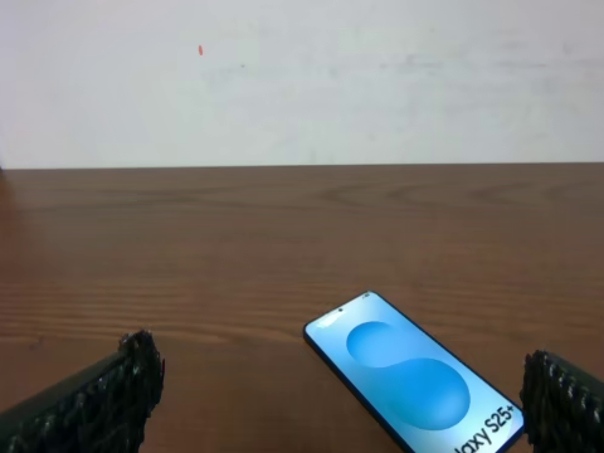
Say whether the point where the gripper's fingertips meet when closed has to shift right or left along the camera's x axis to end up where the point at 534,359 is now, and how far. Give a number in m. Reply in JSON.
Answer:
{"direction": "right", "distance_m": 0.044}

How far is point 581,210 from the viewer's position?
18.03 inches

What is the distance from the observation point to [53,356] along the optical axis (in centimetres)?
33.1

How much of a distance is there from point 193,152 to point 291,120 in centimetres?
15.9

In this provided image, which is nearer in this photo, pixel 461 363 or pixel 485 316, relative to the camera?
pixel 461 363

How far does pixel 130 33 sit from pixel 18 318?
1.241 feet

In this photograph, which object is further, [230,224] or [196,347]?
[230,224]

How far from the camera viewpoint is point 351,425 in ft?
0.843

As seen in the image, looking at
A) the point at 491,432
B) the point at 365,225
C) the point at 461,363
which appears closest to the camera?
the point at 491,432

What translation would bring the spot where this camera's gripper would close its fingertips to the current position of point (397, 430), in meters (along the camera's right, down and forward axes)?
(0.049, 0.091, 0.148)

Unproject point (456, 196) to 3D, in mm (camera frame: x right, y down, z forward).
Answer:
(198, -38, 507)

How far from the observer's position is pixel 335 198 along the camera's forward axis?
1.721 ft

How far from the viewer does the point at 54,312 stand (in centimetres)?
37.5

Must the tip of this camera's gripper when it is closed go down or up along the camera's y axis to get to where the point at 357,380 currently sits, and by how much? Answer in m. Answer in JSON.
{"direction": "down", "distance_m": 0.072}

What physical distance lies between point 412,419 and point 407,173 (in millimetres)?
395

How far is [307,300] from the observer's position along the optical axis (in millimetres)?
363

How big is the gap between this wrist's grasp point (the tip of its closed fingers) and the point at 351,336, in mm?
225

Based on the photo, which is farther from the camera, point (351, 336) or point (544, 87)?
point (544, 87)

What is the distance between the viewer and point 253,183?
58.1cm

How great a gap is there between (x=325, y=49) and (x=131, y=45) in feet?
0.842

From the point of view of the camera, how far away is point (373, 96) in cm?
56.0

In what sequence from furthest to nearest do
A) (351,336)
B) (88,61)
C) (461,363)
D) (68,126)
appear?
(68,126)
(88,61)
(351,336)
(461,363)

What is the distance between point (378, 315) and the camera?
0.328m

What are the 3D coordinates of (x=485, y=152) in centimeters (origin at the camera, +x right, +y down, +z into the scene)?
(27.2, -10.9, 58.1)

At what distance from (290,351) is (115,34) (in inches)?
19.05

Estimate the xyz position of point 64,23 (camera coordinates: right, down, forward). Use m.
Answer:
(-0.305, -0.263, 0.557)

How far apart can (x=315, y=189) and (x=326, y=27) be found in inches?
8.22
